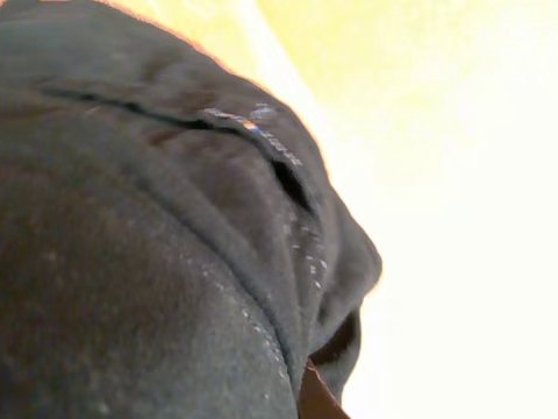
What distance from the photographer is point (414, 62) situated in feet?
1.16

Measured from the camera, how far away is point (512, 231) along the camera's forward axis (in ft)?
1.33

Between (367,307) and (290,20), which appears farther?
(367,307)

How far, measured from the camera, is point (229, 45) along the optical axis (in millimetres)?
389

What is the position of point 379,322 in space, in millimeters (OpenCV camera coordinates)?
(123, 140, 472)

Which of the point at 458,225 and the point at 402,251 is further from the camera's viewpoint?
the point at 402,251

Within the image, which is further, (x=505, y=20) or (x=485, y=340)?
(x=485, y=340)

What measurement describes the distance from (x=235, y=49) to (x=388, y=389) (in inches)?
17.07

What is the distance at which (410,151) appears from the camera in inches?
16.36

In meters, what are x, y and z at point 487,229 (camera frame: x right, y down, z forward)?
(0.224, 0.022, 0.421)

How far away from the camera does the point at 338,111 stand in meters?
0.44

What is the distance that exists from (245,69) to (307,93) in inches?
3.31

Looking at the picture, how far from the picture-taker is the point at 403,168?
43.5 cm

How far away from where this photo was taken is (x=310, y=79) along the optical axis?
1.424 feet

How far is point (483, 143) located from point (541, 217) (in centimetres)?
9.2

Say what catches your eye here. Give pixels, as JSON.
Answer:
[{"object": "black garment", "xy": [90, 255]}]

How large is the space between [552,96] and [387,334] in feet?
1.01

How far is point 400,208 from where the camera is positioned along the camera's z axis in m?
0.47
